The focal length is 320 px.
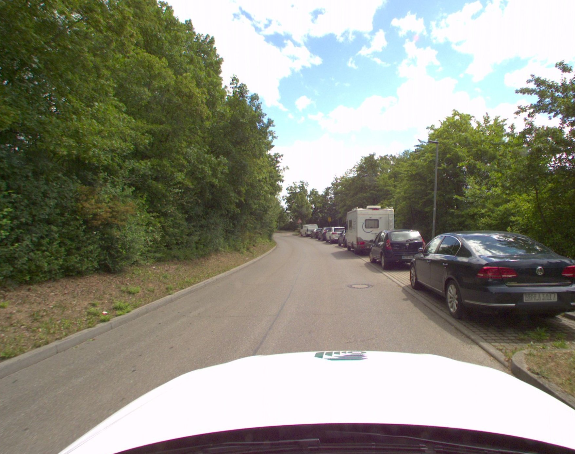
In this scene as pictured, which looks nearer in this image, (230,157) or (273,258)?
(230,157)

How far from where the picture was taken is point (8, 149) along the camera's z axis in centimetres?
580

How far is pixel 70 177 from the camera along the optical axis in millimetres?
7909

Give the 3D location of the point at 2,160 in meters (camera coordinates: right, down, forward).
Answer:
(-4.48, -1.05, 5.90)

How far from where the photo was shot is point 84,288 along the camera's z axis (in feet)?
22.5

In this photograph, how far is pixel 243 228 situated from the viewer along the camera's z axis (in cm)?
2076

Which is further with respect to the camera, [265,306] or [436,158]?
[436,158]

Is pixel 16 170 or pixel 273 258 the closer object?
pixel 16 170

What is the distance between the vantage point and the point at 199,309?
668cm

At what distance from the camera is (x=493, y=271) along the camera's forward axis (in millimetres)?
4160

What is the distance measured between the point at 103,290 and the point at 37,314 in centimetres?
164

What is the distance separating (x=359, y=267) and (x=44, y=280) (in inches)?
392

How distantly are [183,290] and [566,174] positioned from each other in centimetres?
1063

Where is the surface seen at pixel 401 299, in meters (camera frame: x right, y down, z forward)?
(2.57, 1.59, 6.72)

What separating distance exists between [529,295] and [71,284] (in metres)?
8.07

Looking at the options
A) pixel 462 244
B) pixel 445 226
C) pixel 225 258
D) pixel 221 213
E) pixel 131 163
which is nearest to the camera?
pixel 462 244

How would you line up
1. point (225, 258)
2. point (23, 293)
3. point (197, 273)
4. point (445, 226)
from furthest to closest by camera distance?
point (445, 226) → point (225, 258) → point (197, 273) → point (23, 293)

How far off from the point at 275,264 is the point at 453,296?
36.2ft

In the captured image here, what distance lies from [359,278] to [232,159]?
681 cm

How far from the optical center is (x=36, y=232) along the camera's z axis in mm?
6399

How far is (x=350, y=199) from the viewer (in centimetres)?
5160

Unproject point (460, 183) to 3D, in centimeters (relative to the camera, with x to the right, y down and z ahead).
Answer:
(1026, -254, 1734)

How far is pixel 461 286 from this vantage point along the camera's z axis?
15.3ft
